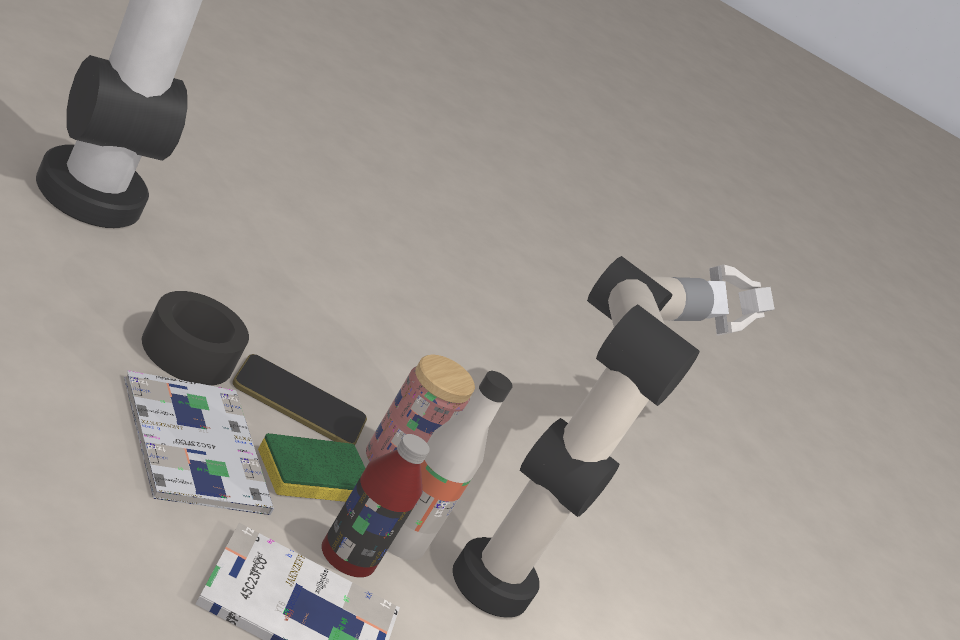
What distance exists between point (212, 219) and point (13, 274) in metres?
0.37

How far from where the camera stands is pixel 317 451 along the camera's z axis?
170.6cm

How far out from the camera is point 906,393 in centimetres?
275.8

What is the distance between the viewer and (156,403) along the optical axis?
165.9 centimetres

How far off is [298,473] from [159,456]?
0.498 feet

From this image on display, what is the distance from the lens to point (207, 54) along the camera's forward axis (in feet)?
8.12

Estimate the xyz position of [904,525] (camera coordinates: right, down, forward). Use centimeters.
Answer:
(63.4, 30.7, 232.5)

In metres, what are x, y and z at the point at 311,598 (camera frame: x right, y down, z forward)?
(-0.165, 0.273, 1.525)

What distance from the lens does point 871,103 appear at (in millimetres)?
4420

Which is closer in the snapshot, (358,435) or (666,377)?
(666,377)

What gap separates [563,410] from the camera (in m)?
2.10

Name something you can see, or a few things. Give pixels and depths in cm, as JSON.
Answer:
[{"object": "book", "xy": [196, 444], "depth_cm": 163.6}, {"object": "block", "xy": [756, 300], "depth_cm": 202.3}]

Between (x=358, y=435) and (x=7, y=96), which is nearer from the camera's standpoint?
(x=358, y=435)

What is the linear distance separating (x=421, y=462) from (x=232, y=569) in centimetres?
21.3

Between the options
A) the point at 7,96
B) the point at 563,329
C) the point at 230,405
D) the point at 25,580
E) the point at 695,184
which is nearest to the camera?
the point at 25,580

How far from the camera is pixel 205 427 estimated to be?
5.470ft

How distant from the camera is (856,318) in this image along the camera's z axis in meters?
2.94

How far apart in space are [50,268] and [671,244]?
4.290 ft
